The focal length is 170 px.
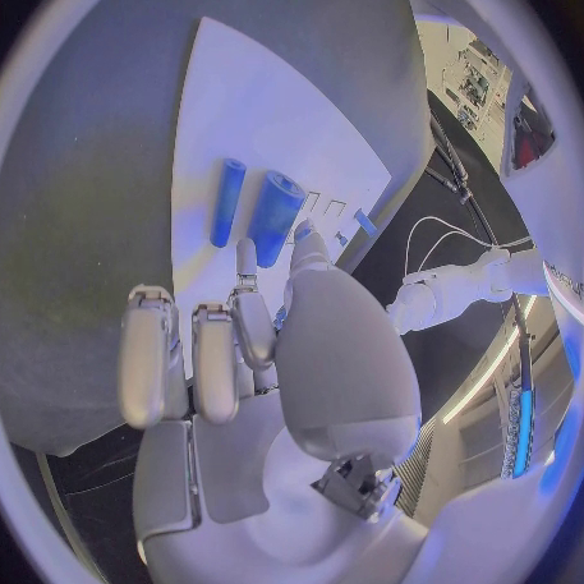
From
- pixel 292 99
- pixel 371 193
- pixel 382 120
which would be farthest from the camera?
pixel 371 193

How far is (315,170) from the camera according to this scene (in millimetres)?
149

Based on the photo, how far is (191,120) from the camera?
61 mm

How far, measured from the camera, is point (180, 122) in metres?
0.06

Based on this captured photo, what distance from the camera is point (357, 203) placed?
26.5 cm

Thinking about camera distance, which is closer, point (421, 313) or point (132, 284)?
point (132, 284)

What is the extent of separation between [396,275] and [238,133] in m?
0.77

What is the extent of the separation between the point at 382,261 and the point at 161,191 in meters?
0.79

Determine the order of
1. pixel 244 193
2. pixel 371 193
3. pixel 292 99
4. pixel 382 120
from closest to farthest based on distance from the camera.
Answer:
pixel 292 99 → pixel 244 193 → pixel 382 120 → pixel 371 193

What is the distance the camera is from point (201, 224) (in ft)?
0.36

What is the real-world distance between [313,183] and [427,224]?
68.5 centimetres

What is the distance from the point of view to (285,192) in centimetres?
11.0

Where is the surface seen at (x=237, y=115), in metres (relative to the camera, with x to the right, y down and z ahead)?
(-0.030, -0.080, 0.075)

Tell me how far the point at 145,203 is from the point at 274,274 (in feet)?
0.60

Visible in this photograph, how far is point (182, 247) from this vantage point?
11.0cm

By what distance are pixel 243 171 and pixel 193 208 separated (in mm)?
40

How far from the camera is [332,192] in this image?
19.4cm

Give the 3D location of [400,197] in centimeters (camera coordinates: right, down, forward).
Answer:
(37.1, -25.4, 48.8)

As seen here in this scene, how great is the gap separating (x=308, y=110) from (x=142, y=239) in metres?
0.14

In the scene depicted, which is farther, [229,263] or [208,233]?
[229,263]

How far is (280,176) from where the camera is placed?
0.12 meters

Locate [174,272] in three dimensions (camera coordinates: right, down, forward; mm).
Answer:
(-95, -12, 119)
